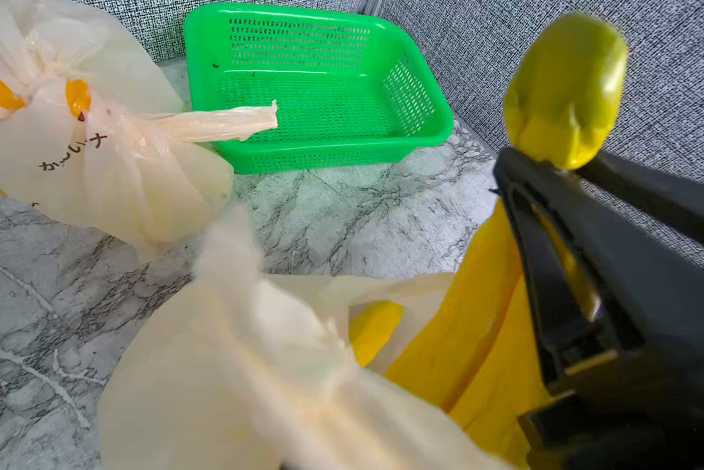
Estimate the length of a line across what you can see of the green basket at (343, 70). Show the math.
Physical span ≈ 24.5 cm
Opposite edges: (313, 10), (326, 167)
Span in pixels = sqrt((326 - 313)^2 + (167 - 10)^2) = 158 px
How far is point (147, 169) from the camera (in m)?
0.255
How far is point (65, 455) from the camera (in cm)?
28.4
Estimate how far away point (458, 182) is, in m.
0.579
